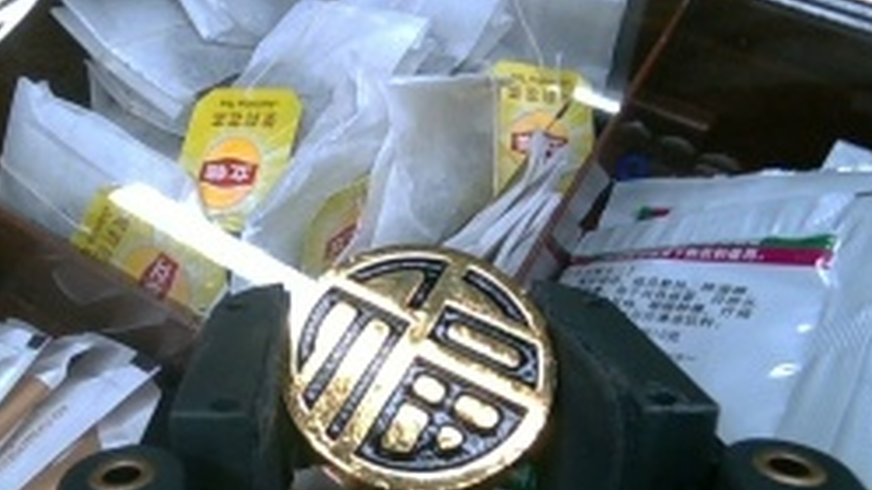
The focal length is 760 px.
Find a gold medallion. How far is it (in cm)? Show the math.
Pixel: (421, 362)
Edge pixels: (292, 374), (551, 374)
Span in pixels = 551 − 292 = 259 px
Real span ≈ 2.9 cm
Distance from the camera = focal length × real span / span in pixels = 760 × 2.9 / 259 = 8.5 cm
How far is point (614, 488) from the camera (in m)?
0.072
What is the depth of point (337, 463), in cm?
8.2
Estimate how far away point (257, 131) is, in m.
0.159
